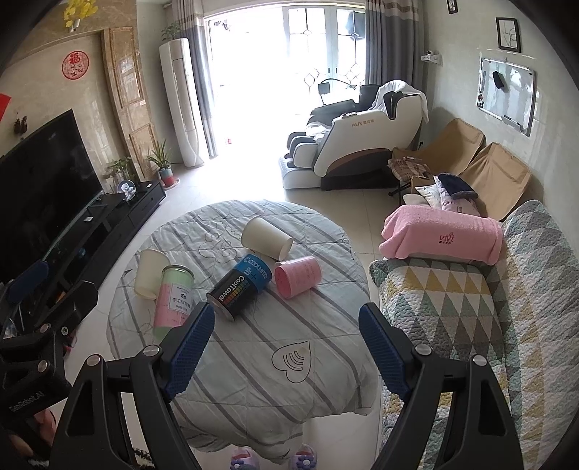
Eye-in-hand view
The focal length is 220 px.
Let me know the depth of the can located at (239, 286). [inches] It's about 13.9in away.
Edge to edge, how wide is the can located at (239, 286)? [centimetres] Somewhere near 6.1cm.
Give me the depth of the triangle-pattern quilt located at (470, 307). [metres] Looks like 0.665m.
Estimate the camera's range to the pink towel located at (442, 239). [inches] It's about 30.0in away.
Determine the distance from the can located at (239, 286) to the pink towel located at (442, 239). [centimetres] Straight line: 83.7cm.
